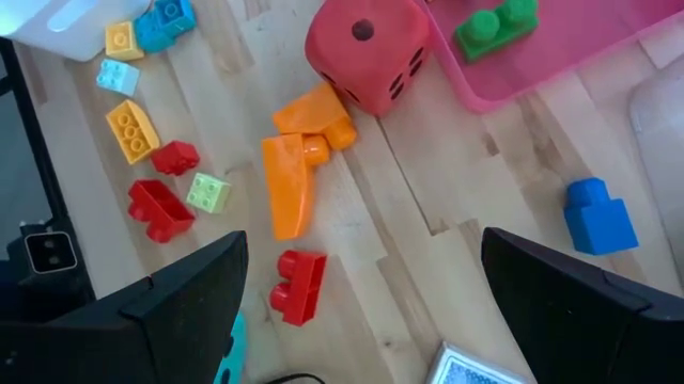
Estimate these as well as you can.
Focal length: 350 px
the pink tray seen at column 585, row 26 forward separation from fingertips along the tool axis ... 24.2 cm
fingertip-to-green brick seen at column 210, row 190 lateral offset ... left by 14.1 cm
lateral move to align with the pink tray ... right by 20.5 cm
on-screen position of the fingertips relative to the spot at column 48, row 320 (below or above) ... above
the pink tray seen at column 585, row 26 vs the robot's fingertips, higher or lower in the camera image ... higher
